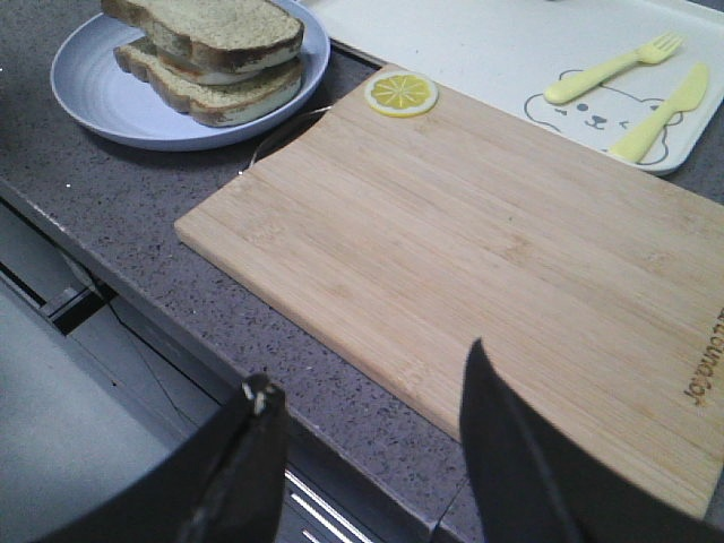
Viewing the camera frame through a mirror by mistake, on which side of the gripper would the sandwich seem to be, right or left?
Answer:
Right
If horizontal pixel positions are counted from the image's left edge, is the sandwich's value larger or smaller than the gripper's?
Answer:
Smaller
